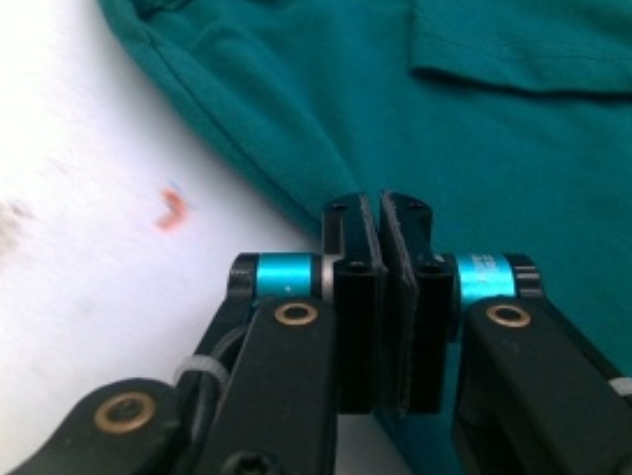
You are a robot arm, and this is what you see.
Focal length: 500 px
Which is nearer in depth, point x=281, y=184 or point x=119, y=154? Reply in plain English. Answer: Of point x=281, y=184 and point x=119, y=154, the lower depth value goes to point x=281, y=184.
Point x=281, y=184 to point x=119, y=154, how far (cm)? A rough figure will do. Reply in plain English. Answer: The direct distance between point x=281, y=184 and point x=119, y=154 works out to 5 centimeters.
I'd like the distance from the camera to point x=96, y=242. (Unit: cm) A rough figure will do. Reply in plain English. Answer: From where the picture was taken, point x=96, y=242 is about 12 centimeters away.
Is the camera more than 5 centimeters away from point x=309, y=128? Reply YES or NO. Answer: YES
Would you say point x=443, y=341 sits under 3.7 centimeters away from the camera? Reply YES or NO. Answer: NO
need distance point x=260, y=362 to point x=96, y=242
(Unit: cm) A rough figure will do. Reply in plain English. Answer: The distance separating point x=260, y=362 and point x=96, y=242 is roughly 8 centimeters.
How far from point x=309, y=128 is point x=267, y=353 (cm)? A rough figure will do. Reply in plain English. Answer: Point x=309, y=128 lies at a distance from point x=267, y=353 of about 7 centimeters.
